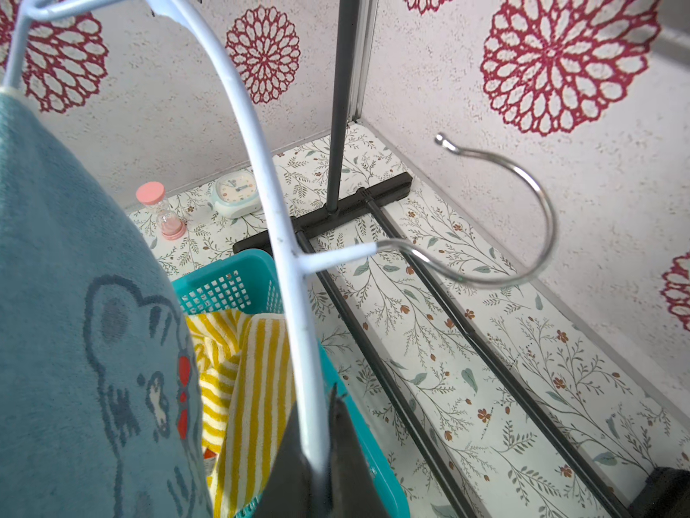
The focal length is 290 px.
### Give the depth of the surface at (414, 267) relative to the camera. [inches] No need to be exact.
~21 inches.

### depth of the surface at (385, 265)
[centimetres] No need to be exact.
~55 centimetres.

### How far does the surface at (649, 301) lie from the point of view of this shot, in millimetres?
~465 millimetres.

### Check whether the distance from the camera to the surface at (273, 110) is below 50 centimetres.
No.

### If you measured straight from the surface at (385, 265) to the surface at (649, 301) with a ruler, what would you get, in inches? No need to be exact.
~15 inches.

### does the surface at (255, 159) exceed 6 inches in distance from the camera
No.

